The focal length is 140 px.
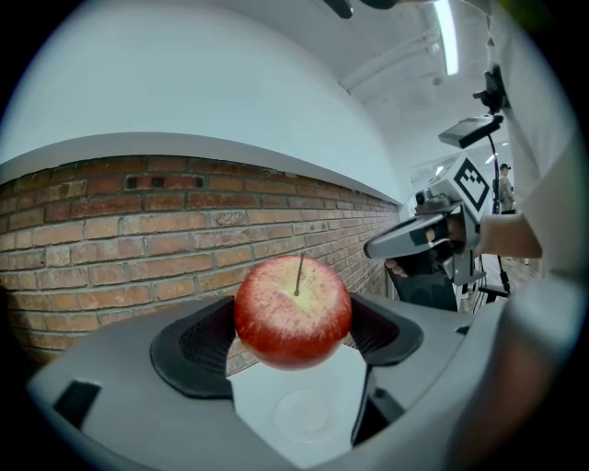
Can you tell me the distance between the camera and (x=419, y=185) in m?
2.870

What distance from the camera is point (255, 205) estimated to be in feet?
1.495

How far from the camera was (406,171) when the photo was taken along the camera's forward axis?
2.170m

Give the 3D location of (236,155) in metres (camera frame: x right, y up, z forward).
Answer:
(-0.161, 0.218, 0.346)

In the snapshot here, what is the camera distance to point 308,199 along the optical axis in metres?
0.632

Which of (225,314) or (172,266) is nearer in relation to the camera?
(225,314)

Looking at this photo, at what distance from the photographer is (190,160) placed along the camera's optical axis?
324 mm

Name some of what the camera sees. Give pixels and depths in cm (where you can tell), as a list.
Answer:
- apple (293,314): 5.9 cm
- plate (304,417)

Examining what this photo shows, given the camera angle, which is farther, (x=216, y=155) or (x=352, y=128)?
(x=352, y=128)

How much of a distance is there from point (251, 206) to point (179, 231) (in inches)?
9.01

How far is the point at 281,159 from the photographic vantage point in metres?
0.410

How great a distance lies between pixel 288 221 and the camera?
540 mm

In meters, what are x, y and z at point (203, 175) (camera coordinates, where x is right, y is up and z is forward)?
(-0.264, 0.171, 0.351)

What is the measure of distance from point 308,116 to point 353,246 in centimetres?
77.5

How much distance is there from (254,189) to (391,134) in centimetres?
339.3

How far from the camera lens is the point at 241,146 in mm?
310

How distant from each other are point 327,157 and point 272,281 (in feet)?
1.966
